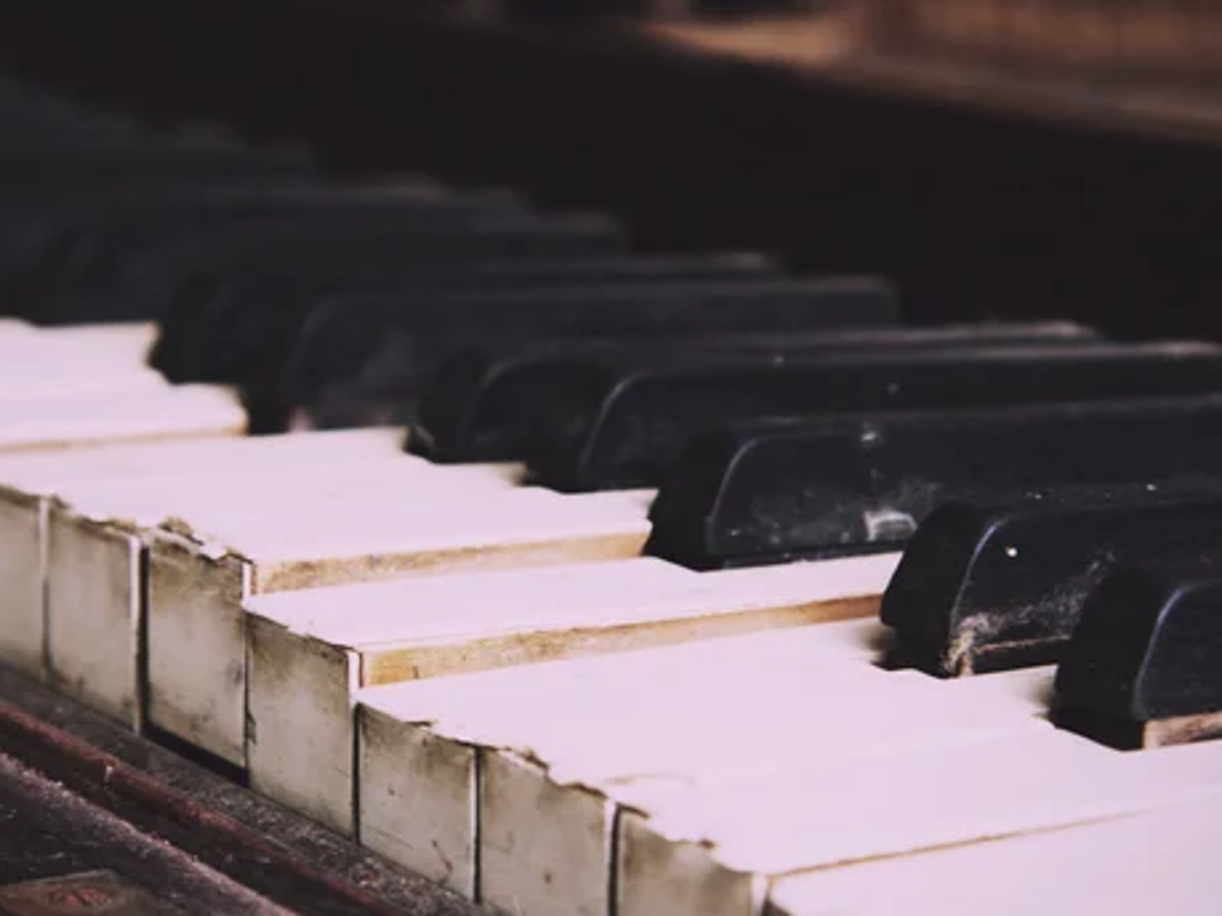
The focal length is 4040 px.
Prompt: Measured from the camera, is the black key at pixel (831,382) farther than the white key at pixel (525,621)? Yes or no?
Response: yes

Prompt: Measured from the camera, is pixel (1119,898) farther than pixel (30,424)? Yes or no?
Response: no

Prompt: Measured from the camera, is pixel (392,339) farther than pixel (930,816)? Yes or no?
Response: yes

